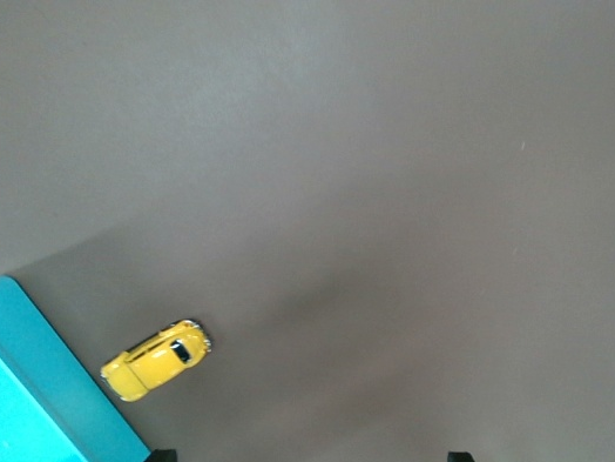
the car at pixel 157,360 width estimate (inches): 1.8
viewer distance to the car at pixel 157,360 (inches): 17.5
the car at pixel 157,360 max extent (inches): 4.2
